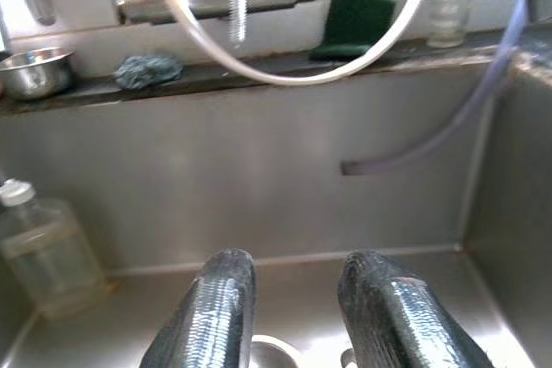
Q: Check whether the width of the bowl near (x=35, y=74) is under 55 mm.
A: No.
Q: How far into the scene is the bowl near (x=35, y=74), counting from the camera?
A: 379 mm.
